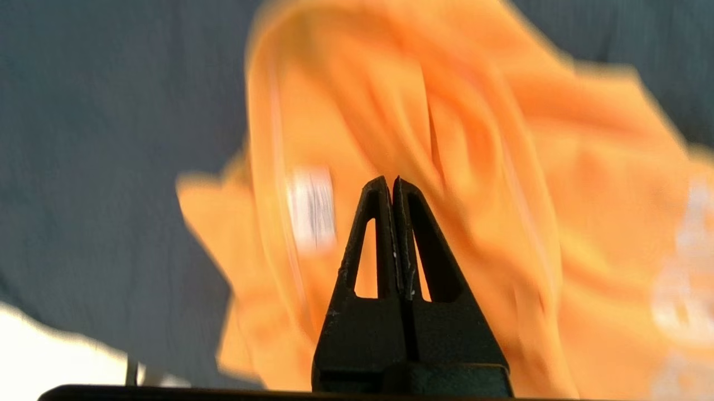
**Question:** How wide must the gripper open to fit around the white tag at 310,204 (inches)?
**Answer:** 0.8

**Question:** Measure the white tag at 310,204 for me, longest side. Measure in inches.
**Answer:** 1.6

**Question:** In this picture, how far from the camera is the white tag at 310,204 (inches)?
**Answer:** 6.6

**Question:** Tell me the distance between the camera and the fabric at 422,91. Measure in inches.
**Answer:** 6.0

